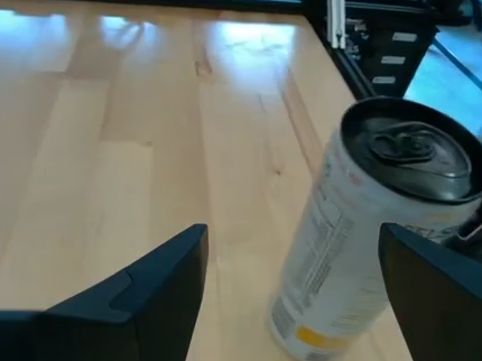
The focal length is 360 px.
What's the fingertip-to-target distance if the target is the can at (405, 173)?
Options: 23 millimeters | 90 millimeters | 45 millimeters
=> 45 millimeters
